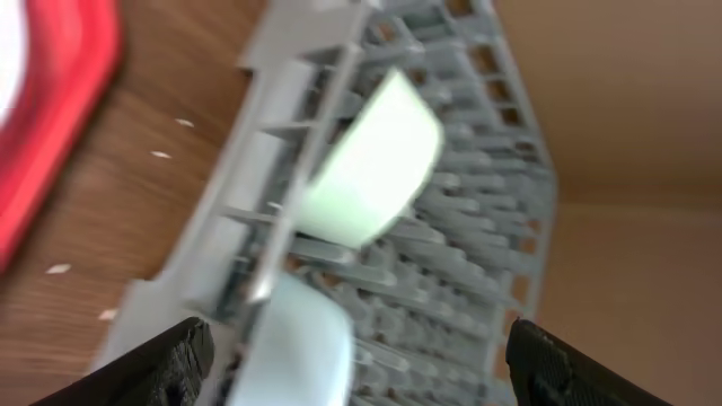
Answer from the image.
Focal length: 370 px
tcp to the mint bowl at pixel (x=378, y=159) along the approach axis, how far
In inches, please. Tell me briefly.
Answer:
3.9 in in the pointing direction.
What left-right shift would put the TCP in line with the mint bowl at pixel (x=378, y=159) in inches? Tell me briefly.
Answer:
Should be 0.4 in to the right.
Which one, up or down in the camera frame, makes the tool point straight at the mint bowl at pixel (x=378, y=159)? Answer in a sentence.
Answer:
Shift up, then it points at the mint bowl at pixel (x=378, y=159).
